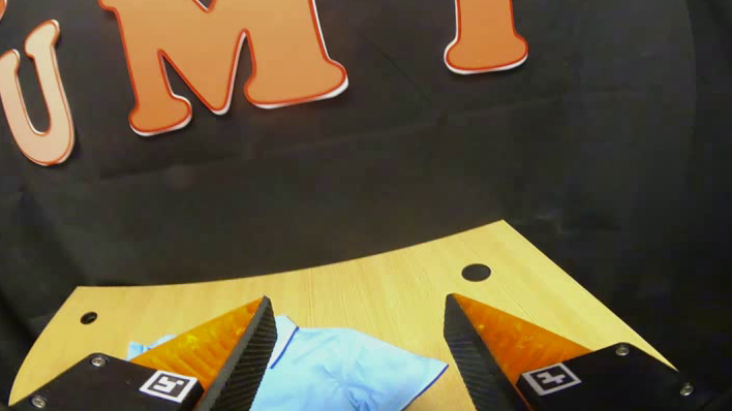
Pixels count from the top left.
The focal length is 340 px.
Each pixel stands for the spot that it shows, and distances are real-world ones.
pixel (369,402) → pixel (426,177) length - 0.424 metres.
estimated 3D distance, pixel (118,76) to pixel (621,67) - 0.908 metres.
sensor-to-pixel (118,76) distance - 0.360 metres.
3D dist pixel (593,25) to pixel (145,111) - 0.819 metres.
